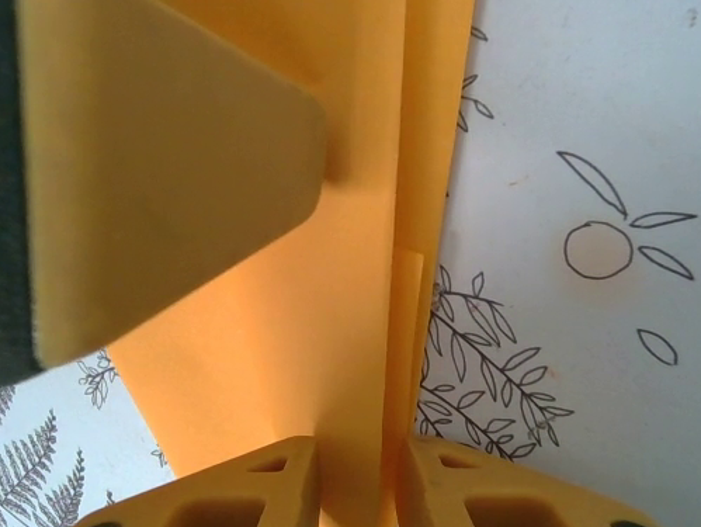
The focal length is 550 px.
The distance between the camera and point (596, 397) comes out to three inches.
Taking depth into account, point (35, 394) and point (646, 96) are six inches apart.
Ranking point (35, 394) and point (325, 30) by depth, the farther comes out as point (35, 394).
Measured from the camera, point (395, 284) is three inches away.
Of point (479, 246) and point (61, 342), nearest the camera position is point (61, 342).
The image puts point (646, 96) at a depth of three inches.
